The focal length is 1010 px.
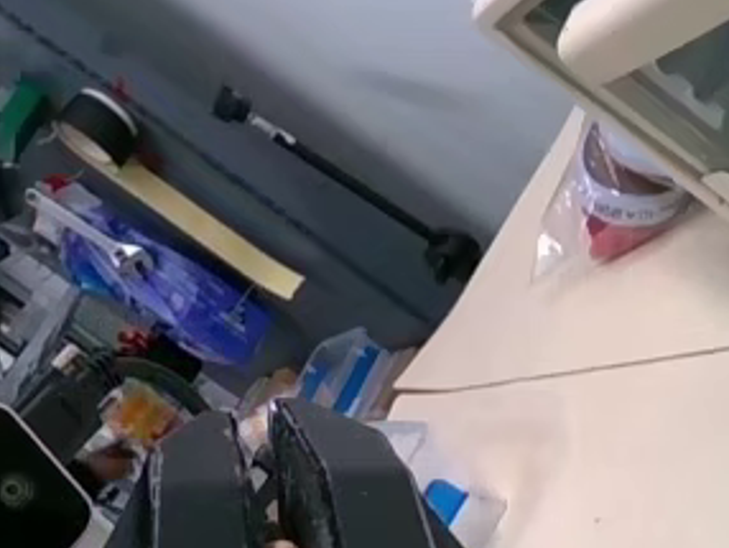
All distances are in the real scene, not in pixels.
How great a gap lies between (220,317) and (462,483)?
2.694ft

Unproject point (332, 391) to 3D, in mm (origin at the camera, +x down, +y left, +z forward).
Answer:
(155, 45, 1330)

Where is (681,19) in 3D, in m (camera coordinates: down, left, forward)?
(-0.081, -0.100, 0.349)

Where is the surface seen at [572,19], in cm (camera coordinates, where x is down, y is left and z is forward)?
(-9.5, -7.6, 40.3)

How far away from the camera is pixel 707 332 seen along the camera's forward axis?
553 millimetres

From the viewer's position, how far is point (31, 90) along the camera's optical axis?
1354 mm

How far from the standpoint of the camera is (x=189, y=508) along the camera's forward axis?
7.2 cm

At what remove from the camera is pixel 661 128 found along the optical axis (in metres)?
0.481

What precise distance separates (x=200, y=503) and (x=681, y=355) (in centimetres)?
51.7

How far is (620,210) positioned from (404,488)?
1.870ft

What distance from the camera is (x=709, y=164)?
48.3cm

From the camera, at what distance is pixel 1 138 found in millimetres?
1388

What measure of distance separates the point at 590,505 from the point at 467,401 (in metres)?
0.243

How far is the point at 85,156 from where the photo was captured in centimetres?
130.0

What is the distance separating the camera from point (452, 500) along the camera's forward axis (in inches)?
23.68

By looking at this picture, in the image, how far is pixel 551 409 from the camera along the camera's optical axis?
64.5cm
